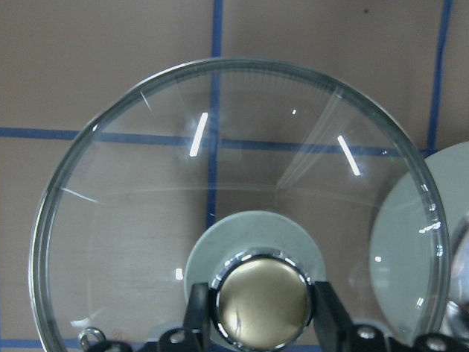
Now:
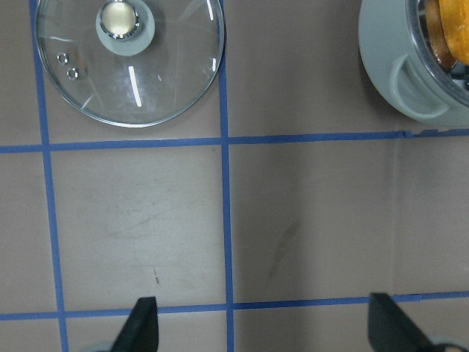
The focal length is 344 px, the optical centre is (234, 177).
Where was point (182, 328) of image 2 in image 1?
out of view
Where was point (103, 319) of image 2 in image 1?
out of view
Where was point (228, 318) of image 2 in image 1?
out of view
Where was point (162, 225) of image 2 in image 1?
out of view
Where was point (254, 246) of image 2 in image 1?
out of view
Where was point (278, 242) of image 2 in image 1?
out of view
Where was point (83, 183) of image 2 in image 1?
out of view
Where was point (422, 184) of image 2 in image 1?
out of view
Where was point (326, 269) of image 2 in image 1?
out of view
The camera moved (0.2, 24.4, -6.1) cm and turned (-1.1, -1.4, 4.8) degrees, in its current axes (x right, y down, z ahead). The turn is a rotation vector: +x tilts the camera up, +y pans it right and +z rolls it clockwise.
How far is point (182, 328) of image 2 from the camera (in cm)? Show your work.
Same point in image 1: out of view, so can't triangulate
Depth ~ 50.0 cm
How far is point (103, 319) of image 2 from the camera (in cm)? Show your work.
Same point in image 1: out of view, so can't triangulate
Depth ~ 49.4 cm
